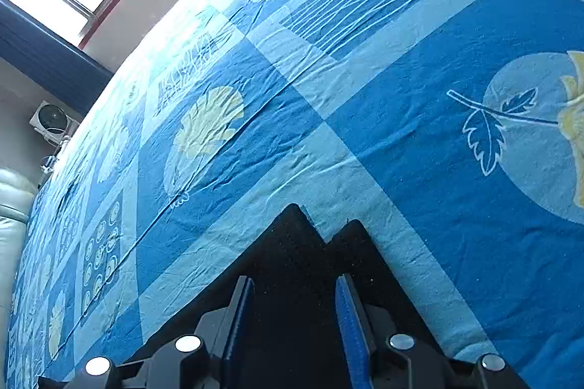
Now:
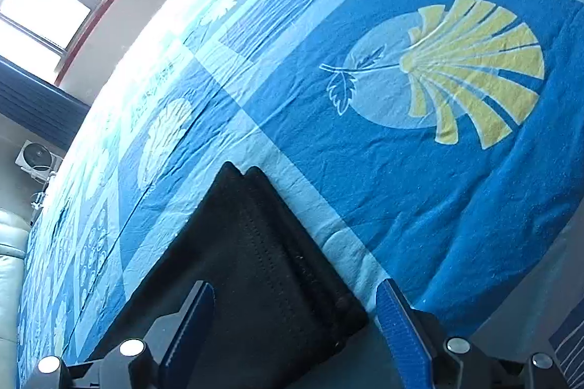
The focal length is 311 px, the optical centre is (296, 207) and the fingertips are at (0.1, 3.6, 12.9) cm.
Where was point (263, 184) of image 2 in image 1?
[363, 248]
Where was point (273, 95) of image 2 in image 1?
[376, 115]
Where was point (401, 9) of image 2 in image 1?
[546, 44]
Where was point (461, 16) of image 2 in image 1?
out of view
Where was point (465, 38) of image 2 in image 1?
out of view
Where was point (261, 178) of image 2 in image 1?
[362, 238]
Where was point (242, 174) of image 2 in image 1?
[316, 227]
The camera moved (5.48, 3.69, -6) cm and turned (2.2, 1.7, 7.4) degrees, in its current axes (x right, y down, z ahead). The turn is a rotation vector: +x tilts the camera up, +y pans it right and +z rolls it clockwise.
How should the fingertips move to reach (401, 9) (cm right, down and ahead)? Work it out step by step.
In image 1: (546, 44)
Lens distortion: too large to triangulate
Estimated depth ~ 19.0 cm
Right of the camera ~ 7.9 cm
Down from the camera ~ -15.0 cm
Offset = (right, down, depth) - fingertips = (7.9, -15.0, 19.0) - (0.1, 3.6, 12.9) = (7.8, -18.6, 6.1) cm
Between the fingers? no
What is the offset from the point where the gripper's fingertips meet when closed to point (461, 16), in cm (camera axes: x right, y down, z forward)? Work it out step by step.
In image 1: out of view, so can't triangulate
Estimated depth ~ 15.5 cm
Right of the camera ~ 10.9 cm
Down from the camera ~ -12.6 cm
Offset = (right, down, depth) - fingertips = (10.9, -12.6, 15.5) - (0.1, 3.6, 12.9) = (10.8, -16.2, 2.6) cm
Between the fingers? no
